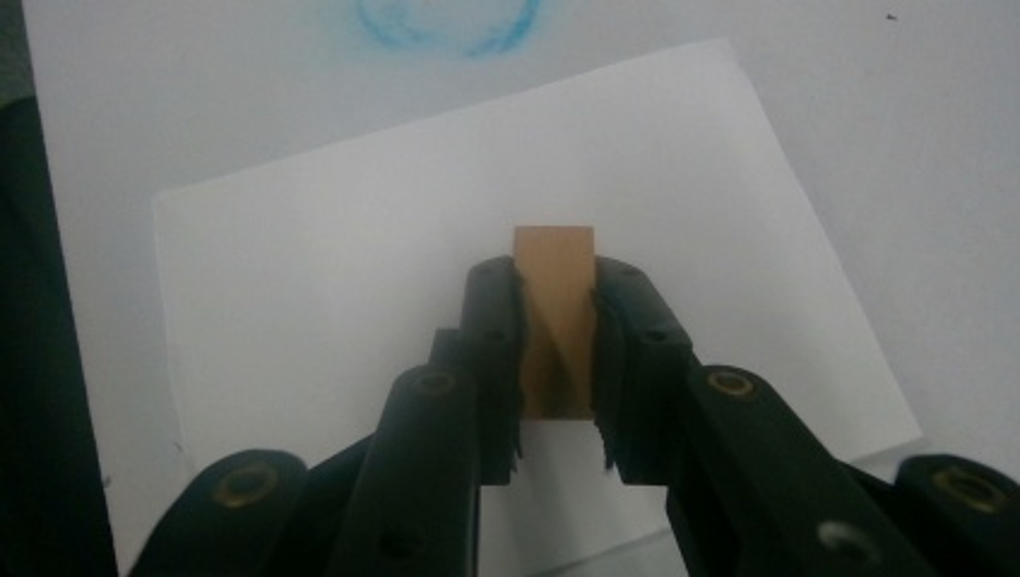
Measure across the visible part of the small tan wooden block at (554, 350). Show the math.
Actual size ≈ 3.5 cm
Opposite edges: (554, 227), (554, 417)
Apparent size = 417 − 227 = 190 px
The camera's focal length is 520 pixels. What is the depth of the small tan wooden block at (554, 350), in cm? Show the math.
Distance = focal length × actual size / apparent size = 520 × 3.5 / 190 = 9.6 cm
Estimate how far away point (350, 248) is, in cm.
11.9
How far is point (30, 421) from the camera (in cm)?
11.0
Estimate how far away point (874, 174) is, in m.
0.125
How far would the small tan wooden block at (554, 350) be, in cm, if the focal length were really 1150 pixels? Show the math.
Distance = focal length × actual size / apparent size = 1150 × 3.5 / 190 = 21.2 cm
